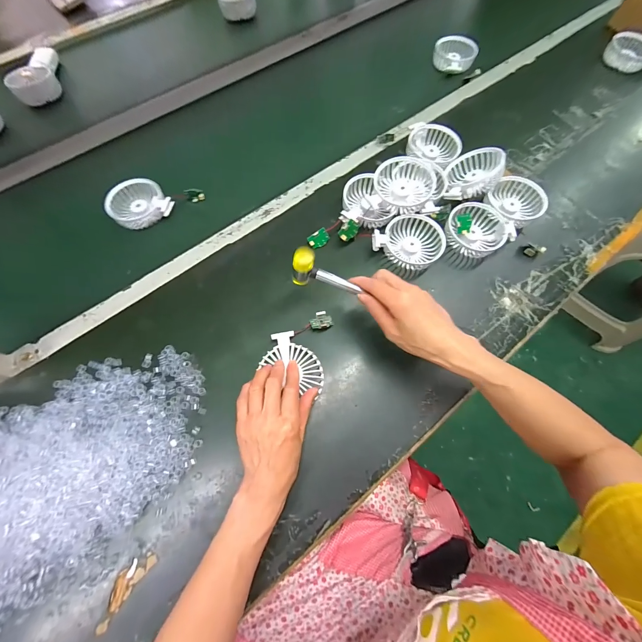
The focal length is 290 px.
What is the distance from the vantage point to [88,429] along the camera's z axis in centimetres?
35.5

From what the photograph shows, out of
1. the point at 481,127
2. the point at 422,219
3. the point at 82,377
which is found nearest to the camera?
the point at 82,377

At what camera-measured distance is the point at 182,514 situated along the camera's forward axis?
34.0cm

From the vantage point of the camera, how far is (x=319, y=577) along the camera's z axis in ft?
1.229

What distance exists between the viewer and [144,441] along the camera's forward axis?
13.89 inches

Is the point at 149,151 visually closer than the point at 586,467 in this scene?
No

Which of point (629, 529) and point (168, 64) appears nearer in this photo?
point (629, 529)

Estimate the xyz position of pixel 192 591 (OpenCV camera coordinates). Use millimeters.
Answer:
(-122, 258, 278)

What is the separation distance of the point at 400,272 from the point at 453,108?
398 millimetres

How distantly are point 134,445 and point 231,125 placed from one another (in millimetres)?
784

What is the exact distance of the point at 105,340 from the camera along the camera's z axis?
40.8cm

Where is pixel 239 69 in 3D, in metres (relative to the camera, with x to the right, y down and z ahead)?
(-0.195, -0.603, 0.700)

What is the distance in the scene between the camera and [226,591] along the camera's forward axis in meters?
0.273

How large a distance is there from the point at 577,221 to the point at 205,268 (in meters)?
0.637

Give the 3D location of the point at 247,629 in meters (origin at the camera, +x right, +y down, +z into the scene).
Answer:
(-0.087, 0.367, 0.348)

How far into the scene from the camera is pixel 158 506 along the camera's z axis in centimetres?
33.9

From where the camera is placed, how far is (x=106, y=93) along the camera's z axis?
73.9cm

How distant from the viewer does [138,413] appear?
1.199ft

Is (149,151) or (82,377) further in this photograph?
(149,151)

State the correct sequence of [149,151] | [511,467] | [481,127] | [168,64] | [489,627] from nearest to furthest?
[489,627], [481,127], [149,151], [168,64], [511,467]

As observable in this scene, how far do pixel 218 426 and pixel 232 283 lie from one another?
7.81 inches

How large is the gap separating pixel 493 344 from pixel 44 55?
109.7 cm

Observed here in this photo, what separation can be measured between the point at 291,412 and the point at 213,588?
17.3 cm
